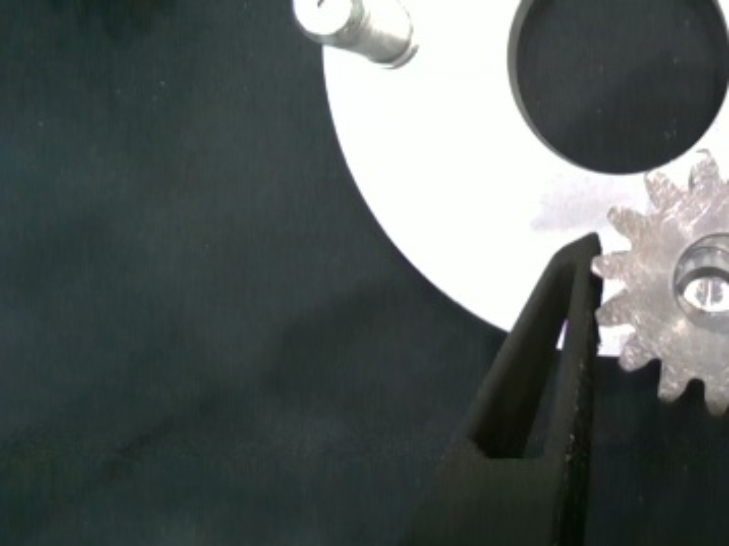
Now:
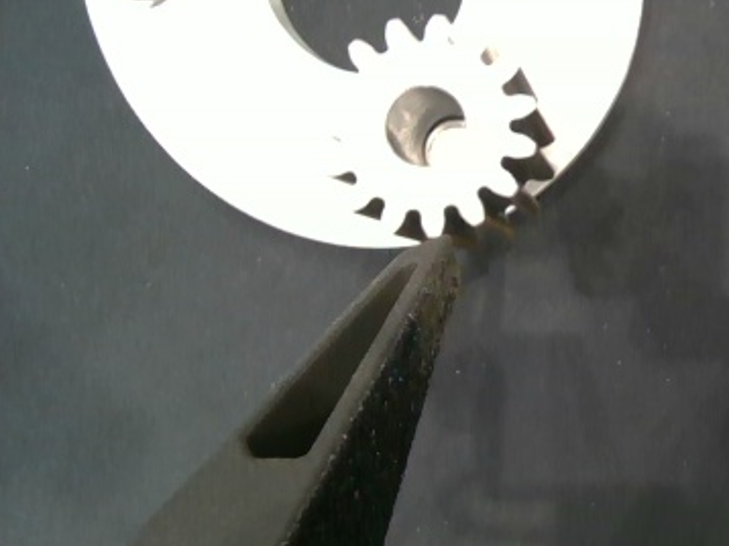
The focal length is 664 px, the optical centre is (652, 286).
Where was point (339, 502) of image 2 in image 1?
on the gripper
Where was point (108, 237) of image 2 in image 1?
[306, 303]
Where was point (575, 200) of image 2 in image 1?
out of view
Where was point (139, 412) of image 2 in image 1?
[312, 481]
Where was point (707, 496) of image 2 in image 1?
out of view
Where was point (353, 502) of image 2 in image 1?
on the gripper
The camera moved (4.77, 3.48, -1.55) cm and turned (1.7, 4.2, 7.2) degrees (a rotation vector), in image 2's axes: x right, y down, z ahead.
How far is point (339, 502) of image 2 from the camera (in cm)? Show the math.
In image 1: it moves with the camera, so can't triangulate
Depth ≈ 7.8 cm
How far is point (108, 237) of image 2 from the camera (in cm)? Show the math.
In image 1: (306, 303)
Lens distortion: small
With the camera's turn undone = (306, 303) rotated by (-1.7, -4.2, -7.2) degrees = (247, 372)
Parallax in x = 247 − 108 = 139 px
Pixels from centre = 247 − 652 = -405 px
Depth = (focal length × move right − pixels from centre × move ahead) / parallax = (664 × 4.77 − (-405) × (-1.55)) / 139 = (3167.28 − 627.75) / 139 = 2539.53 / 139 = 18.3 cm
